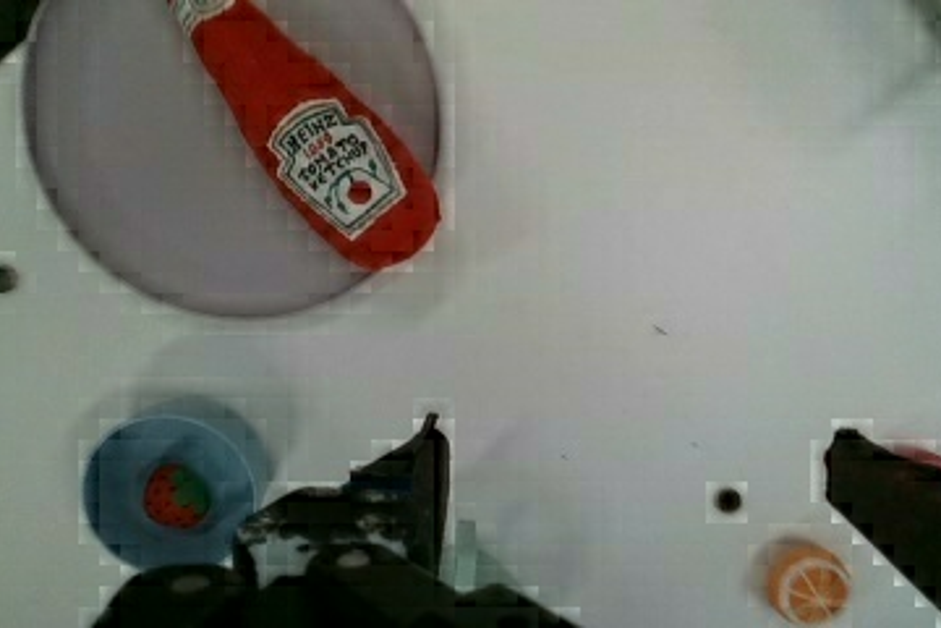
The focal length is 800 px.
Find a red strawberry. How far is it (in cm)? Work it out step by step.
Location: (179, 501)
Edge pixels: (148, 487), (208, 507)
Span in the image = sqrt((208 - 148)**2 + (507 - 487)**2) = 63 px
Physical span ~ 4.0 cm
Depth = focal length * physical span / span in the image = 800 * 4.0 / 63 = 50.8 cm
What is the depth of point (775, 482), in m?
0.49
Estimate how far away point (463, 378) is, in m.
0.50
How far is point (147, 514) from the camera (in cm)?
49.7
